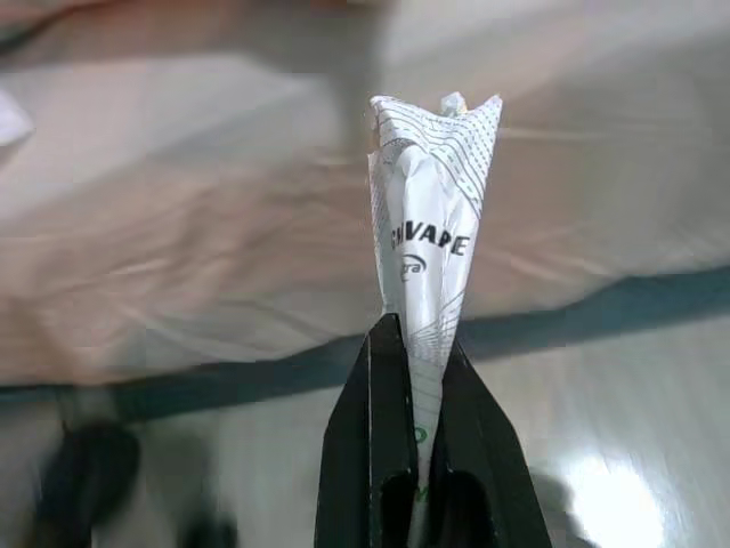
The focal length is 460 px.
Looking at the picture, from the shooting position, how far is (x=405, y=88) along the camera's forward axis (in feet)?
0.832

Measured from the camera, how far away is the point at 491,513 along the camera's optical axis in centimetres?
6.2

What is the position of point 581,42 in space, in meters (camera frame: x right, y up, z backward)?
(0.110, 0.113, -0.235)

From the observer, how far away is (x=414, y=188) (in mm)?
89

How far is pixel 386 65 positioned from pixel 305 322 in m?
0.236

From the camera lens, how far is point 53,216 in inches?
14.07

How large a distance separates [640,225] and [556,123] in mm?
128

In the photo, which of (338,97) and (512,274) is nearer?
(338,97)

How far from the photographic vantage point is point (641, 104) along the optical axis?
0.257m

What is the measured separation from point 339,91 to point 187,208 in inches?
5.13

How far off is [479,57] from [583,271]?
20.6 cm

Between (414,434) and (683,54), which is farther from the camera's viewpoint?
(683,54)

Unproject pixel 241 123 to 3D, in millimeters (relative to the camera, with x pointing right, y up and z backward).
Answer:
(-78, 90, -294)

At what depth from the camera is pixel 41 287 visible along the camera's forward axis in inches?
14.53

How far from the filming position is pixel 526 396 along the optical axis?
57.0 centimetres

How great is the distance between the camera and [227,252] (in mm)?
340

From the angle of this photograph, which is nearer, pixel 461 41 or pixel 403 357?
pixel 403 357

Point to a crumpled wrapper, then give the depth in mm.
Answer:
[432, 217], 87 mm
